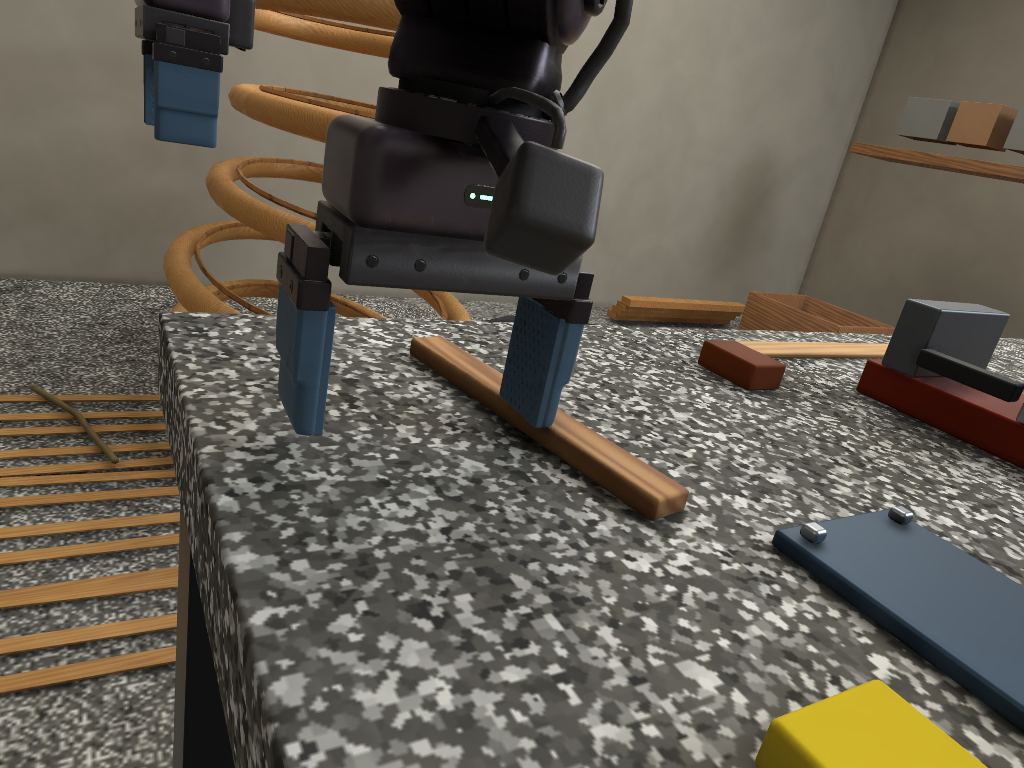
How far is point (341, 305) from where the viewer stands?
2.596 m

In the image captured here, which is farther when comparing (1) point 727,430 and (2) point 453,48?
(1) point 727,430

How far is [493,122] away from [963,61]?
491.9 centimetres

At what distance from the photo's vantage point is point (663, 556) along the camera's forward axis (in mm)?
261

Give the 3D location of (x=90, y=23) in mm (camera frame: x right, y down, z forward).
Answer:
(-1507, -1288, 2509)

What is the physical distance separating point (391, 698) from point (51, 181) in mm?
3109

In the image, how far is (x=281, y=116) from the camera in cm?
152.7

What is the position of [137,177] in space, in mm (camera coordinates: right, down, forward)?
(-1476, -814, 2767)

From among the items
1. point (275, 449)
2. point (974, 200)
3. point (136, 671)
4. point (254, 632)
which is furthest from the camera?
point (974, 200)

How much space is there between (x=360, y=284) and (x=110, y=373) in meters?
2.184

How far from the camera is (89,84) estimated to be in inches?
101.46

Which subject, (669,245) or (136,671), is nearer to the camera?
(136,671)

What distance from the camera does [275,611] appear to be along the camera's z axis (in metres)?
0.196

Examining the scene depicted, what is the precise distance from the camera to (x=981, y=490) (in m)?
0.385

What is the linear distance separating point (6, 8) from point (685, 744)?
3138 millimetres

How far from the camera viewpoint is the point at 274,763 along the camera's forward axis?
0.157 metres

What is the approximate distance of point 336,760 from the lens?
15.6 cm

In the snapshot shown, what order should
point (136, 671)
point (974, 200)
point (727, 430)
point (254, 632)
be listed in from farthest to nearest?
point (974, 200)
point (136, 671)
point (727, 430)
point (254, 632)

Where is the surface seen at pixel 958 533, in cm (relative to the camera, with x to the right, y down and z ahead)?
(20.9, 7.0, 32.8)

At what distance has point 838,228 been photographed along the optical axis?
15.445 ft

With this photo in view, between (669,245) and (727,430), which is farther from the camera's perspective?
(669,245)

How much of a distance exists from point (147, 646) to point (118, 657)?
5.0 centimetres

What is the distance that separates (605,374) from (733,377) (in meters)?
0.098
